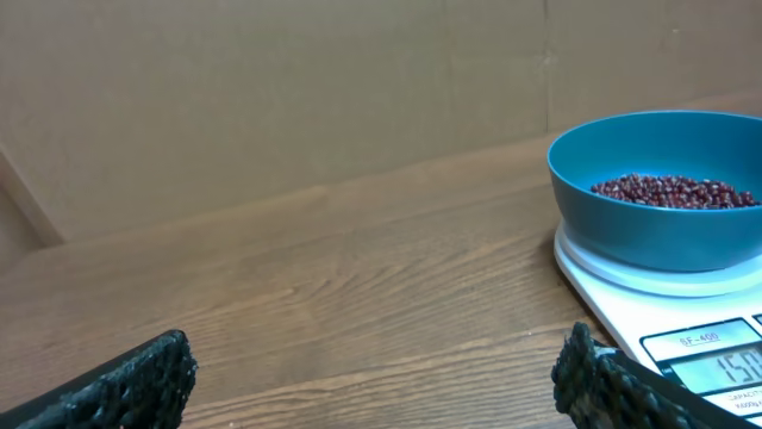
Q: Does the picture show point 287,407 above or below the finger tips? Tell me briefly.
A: In the picture, point 287,407 is below the finger tips.
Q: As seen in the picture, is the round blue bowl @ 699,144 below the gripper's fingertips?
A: No.
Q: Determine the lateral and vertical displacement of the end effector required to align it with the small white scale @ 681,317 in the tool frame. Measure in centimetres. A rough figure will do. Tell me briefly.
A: Move 20 centimetres right and 10 centimetres down.
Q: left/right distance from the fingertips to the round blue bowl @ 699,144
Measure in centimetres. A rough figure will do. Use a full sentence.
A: The side-to-side move that centers the gripper on the round blue bowl @ 699,144 is 27 centimetres right.
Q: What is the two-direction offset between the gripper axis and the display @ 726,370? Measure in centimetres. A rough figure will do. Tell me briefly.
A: Move the gripper 20 centimetres right and 11 centimetres down.
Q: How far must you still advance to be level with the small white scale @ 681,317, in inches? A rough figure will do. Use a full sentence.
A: In the pointing direction, the distance still to close between the jaws and the small white scale @ 681,317 is 5 inches.
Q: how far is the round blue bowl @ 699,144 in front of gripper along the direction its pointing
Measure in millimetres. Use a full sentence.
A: Depth-wise, along the approach, the round blue bowl @ 699,144 lies in front of the fingers by 255 millimetres.
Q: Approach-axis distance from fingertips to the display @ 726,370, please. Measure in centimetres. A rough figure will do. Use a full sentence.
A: The axial distance from the jaws to the display @ 726,370 is 9 centimetres.
